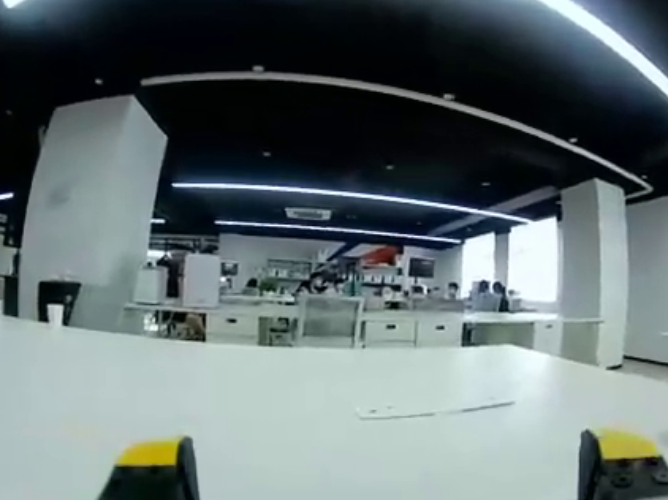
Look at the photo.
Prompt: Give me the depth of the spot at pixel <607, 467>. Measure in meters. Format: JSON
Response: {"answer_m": 0.05}

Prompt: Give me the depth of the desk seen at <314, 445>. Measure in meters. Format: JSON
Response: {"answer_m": 0.37}

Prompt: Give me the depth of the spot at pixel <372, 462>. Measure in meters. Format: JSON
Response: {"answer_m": 0.32}

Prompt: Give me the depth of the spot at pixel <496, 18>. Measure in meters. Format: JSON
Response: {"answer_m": 1.71}

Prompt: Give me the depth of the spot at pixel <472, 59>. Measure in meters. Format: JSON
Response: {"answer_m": 2.20}

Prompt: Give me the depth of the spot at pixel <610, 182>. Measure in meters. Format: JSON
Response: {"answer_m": 3.48}

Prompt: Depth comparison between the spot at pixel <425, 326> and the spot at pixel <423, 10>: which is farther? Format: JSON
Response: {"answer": "spot at pixel <425, 326>"}

